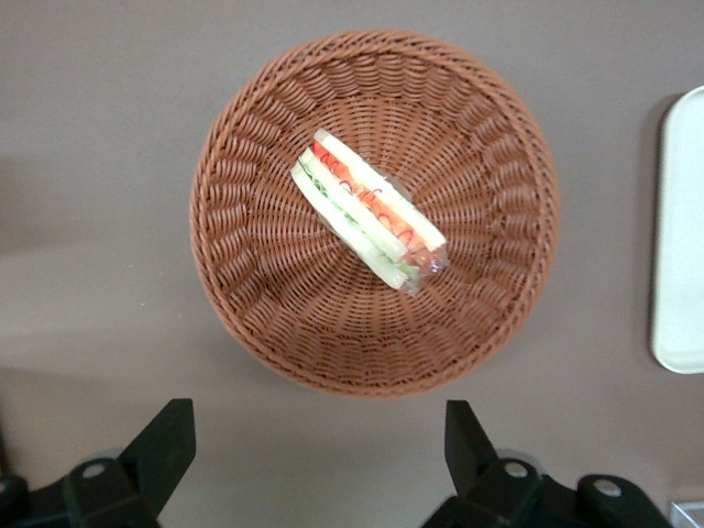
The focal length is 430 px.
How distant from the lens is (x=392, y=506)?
0.456m

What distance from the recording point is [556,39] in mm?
359

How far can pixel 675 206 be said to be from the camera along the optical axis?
15.26 inches

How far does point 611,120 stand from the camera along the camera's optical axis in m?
0.374

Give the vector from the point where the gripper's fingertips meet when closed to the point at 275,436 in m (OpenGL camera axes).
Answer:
(-0.070, -0.119, -0.274)

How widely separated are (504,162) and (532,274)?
95mm

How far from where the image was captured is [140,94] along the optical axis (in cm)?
36.6

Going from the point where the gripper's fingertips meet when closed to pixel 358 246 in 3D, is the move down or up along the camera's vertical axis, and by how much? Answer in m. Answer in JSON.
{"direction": "up", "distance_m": 0.068}

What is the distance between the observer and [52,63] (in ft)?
1.183

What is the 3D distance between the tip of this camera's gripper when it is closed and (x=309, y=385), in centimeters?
21.1

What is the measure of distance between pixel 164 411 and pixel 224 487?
0.374 meters

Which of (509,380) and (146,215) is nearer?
(146,215)

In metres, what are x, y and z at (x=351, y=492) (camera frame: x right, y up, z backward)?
(-0.004, -0.237, -0.452)

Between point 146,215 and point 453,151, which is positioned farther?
point 146,215

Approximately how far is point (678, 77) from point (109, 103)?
0.492 metres

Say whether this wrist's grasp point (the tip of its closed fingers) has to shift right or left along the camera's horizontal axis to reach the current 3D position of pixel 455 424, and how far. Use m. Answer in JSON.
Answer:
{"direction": "right", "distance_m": 0.043}

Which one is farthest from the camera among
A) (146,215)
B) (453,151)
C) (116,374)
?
(116,374)

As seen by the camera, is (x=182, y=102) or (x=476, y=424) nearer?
(x=476, y=424)

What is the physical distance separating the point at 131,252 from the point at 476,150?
1.069 ft

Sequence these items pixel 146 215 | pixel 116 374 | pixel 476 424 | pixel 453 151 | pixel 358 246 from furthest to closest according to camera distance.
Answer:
1. pixel 116 374
2. pixel 146 215
3. pixel 453 151
4. pixel 358 246
5. pixel 476 424

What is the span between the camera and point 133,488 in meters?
0.102

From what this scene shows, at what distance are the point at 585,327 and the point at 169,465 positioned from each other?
15.79 inches

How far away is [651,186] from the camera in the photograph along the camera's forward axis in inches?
15.20

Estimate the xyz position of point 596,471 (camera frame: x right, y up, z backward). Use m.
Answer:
(0.256, -0.213, -0.449)

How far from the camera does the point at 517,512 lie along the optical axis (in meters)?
0.088

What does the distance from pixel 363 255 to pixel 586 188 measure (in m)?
0.238

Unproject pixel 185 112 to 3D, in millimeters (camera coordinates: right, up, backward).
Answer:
(-148, 137, -370)
